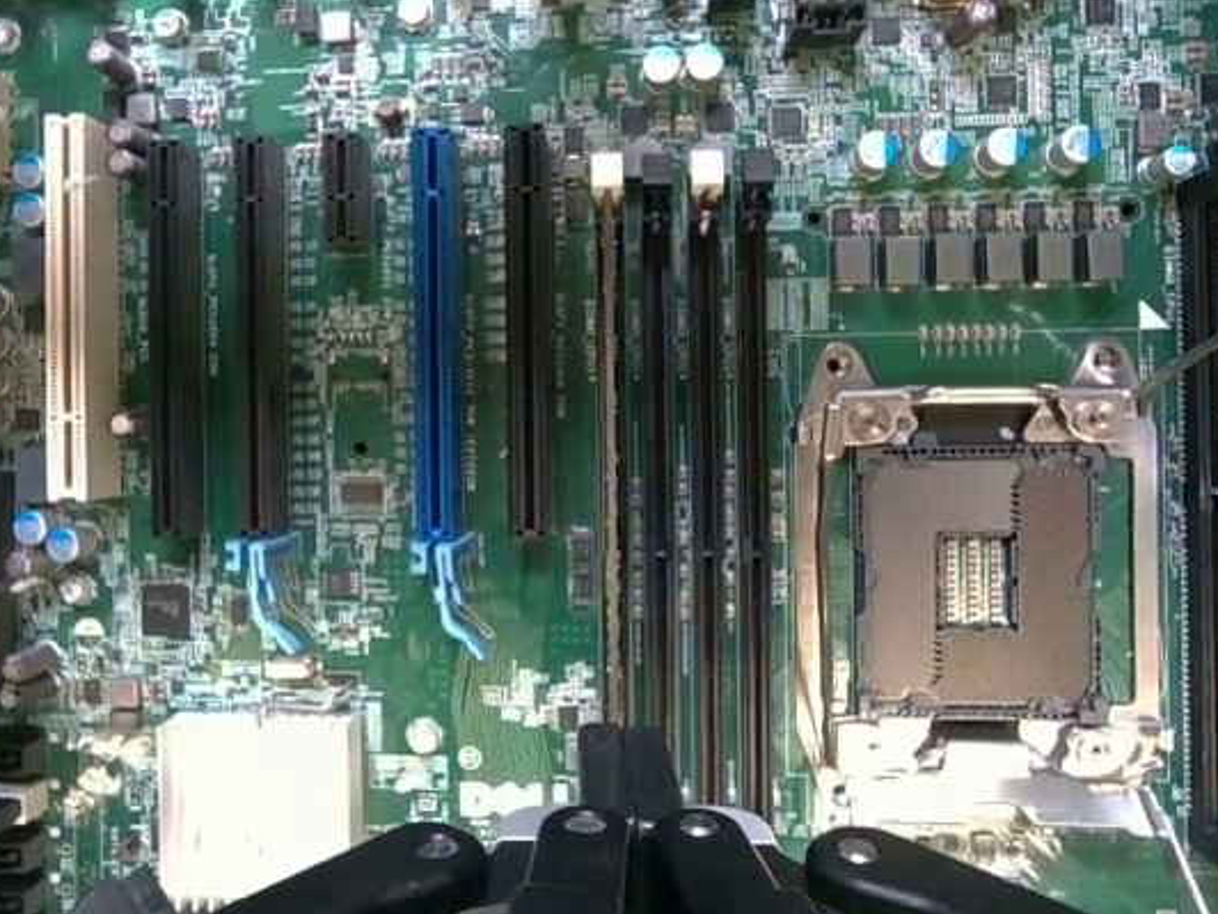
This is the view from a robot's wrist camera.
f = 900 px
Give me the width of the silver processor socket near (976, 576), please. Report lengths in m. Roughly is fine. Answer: It's about 0.08 metres across.
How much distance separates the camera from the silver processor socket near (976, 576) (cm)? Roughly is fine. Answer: Maybe 19 centimetres.
